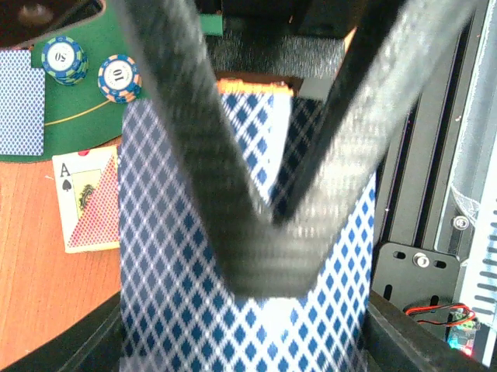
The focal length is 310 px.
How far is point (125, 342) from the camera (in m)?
0.067
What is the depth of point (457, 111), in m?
0.272
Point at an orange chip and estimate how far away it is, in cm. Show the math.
Location: (119, 77)
Edges: (119, 54), (119, 102)
Span in the image = 102 - 54 = 48 px
Physical span ≈ 4.5 cm
Depth = focal length · physical span / span in the image = 310 · 4.5 / 48 = 29.1 cm
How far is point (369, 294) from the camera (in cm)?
7.9
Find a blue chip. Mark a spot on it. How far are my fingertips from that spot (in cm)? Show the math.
Where the fingertips would meet: pixel (247, 296), depth ≈ 9.5 cm
Blue chip: pixel (63, 58), depth ≈ 28.7 cm
Ahead = object depth - fingertip depth = 28.7 - 9.5 = 19.2 cm
Right of the fingertips ≈ -17.5 cm
Down from the fingertips ≈ -15.8 cm
Straight-line distance = √(ahead² + right² + down²) = √(19.2² + (-17.5)² + (-15.8)²) = 30.4 cm
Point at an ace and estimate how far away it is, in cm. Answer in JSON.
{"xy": [81, 194], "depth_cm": 27.8}
